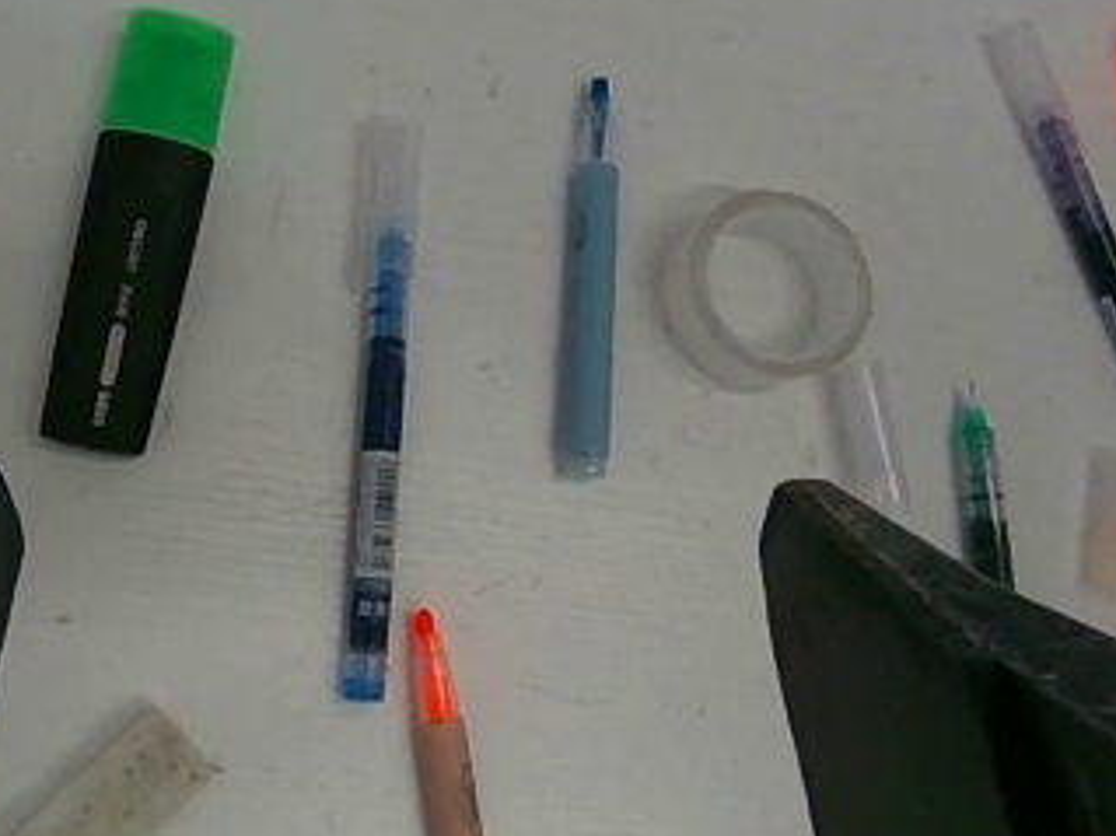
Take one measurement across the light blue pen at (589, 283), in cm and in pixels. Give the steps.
Physical size ~ 10.6 cm
Endpoints: (582, 477), (597, 79)
Apparent size = sqrt((597 - 582)**2 + (477 - 79)**2) = 398 px
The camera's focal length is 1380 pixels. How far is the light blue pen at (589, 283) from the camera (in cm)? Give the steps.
Distance = focal length * physical size / apparent size = 1380 * 10.6 / 398 = 36.8 cm
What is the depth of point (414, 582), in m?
0.328
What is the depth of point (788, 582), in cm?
14.0
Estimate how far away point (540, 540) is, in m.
0.337
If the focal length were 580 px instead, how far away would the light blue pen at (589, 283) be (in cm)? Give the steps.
Distance = focal length * physical size / apparent size = 580 * 10.6 / 398 = 15.4 cm
